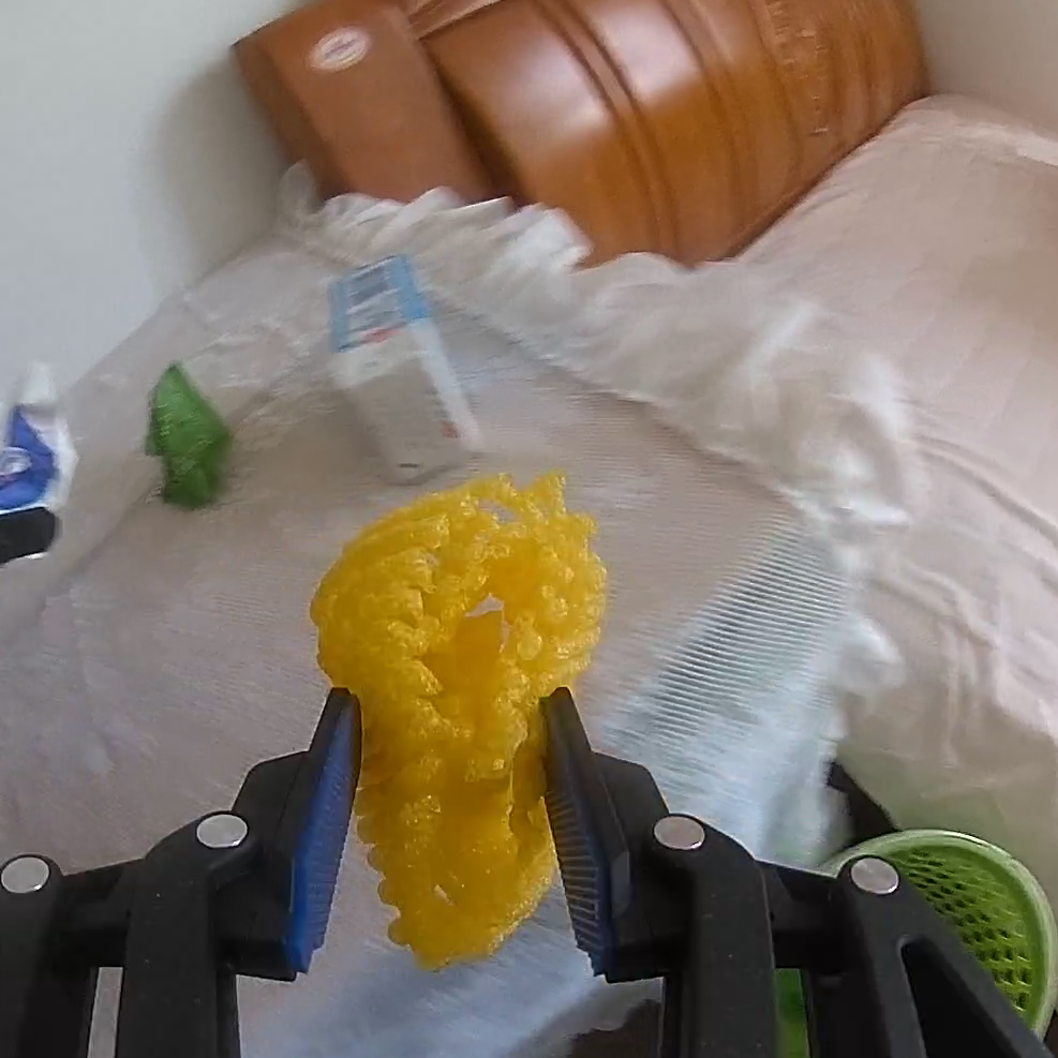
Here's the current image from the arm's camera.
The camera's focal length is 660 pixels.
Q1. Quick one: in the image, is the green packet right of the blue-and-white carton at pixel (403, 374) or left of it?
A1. Left

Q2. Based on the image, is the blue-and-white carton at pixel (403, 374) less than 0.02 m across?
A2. No

